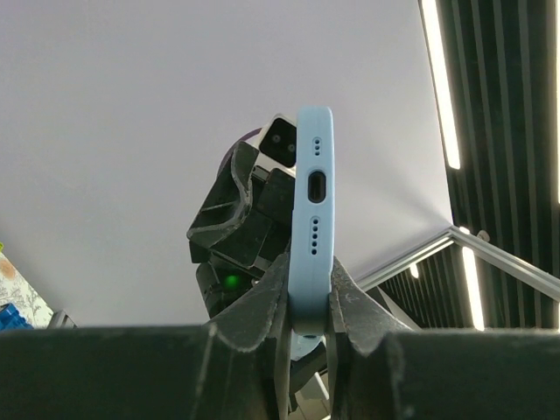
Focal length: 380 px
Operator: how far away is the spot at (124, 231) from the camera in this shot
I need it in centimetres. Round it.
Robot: 79 centimeters
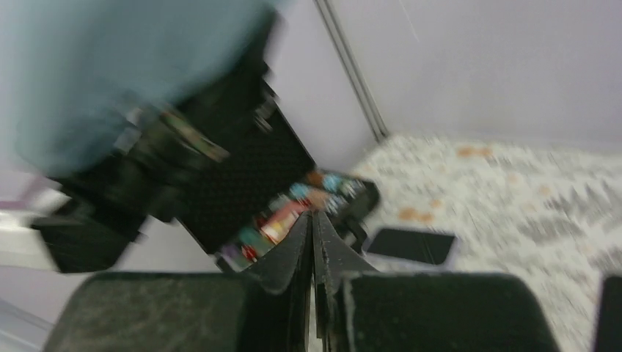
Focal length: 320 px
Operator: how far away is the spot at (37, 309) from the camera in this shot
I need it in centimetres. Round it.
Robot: 62 centimeters
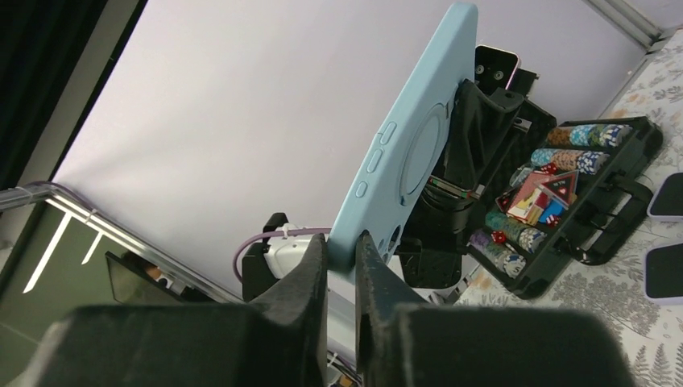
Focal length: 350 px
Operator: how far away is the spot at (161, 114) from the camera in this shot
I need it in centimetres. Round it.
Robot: 79 centimeters
